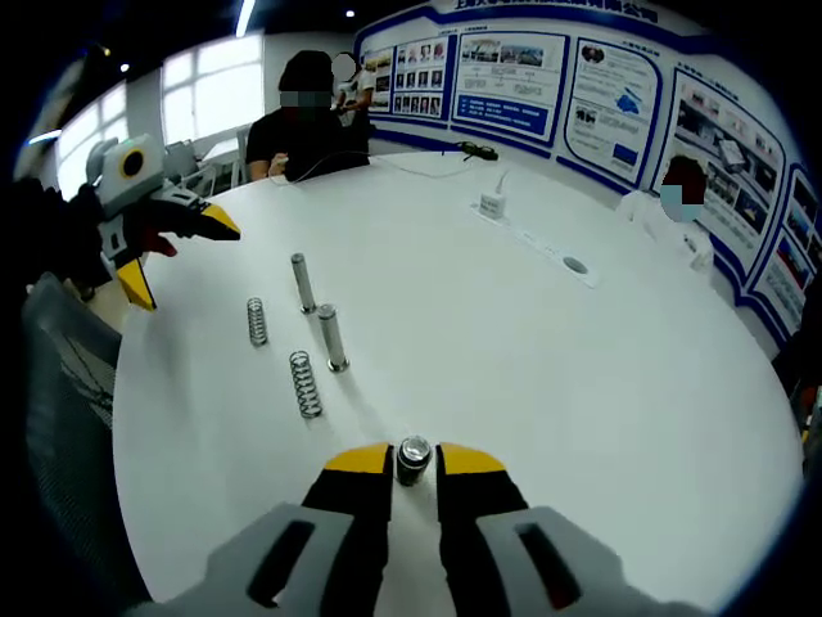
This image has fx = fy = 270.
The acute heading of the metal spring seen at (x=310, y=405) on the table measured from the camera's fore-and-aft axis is 28°.
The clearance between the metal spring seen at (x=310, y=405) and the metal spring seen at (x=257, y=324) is 3 centimeters.
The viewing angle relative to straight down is 47°.
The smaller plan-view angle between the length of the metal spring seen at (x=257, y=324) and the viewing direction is 33°.
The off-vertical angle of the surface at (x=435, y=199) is 90°.
